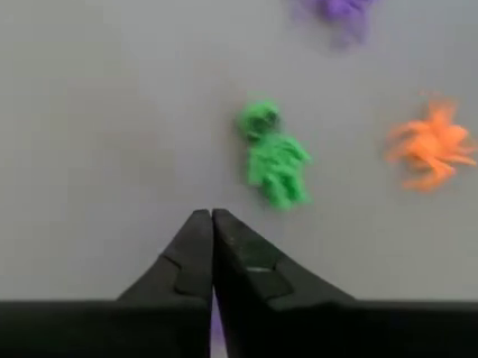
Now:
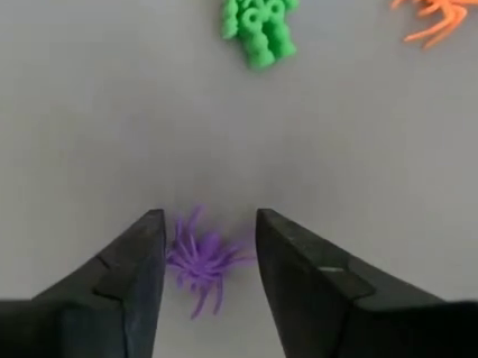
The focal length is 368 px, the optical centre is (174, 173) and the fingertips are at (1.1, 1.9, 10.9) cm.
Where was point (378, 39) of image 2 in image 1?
[378, 187]
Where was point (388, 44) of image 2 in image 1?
[388, 190]
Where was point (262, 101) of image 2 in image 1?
[281, 237]
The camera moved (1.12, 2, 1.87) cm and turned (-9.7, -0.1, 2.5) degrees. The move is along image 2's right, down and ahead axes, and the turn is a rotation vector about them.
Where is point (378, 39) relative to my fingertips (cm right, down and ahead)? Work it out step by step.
Same point in image 1: (378, 187)
Lens distortion: small
With the camera's turn undone = (378, 187) rotated by (9.7, 0.1, -2.5) degrees = (380, 115)
Disparity in y = 115 - 39 = 76 px
Pixels from centre = 115 - 173 = -58 px
Depth = (focal length × move down - pixels from centre × move ahead) / disparity = (368 × 2 - (-58) × 1.87) / 76 = (736 - (-108.46)) / 76 = 844.46 / 76 = 11.1 cm
Right of the camera = (x - centre x) × depth / focal length = (378 - 174) × 11.1 / 368 = 6.2 cm
Down from the camera = (y - centre y) × depth / focal length = (39 - 173) × 11.1 / 368 = -4.0 cm
Offset = (right, down, depth) - fingertips = (6.2, -4.0, 11.1) - (1.1, 1.9, 10.9) = (5.1, -5.9, 0.2) cm
Is that point where the fingertips would close? no
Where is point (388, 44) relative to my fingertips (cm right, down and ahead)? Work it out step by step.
Same point in image 1: (388, 190)
Lens distortion: small
With the camera's turn undone = (388, 190) rotated by (9.7, 0.1, -2.5) degrees = (390, 118)
Disparity in y = 118 - 44 = 74 px
Pixels from centre = 118 - 173 = -55 px
Depth = (focal length × move down - pixels from centre × move ahead) / disparity = (368 × 2 - (-55) × 1.87) / 74 = (736 - (-102.85)) / 74 = 838.85 / 74 = 11.3 cm
Right of the camera = (x - centre x) × depth / focal length = (388 - 174) × 11.3 / 368 = 6.6 cm
Down from the camera = (y - centre y) × depth / focal length = (44 - 173) × 11.3 / 368 = -4.0 cm
Offset = (right, down, depth) - fingertips = (6.6, -4.0, 11.3) - (1.1, 1.9, 10.9) = (5.5, -5.9, 0.4) cm
Is that point where the fingertips would close? no
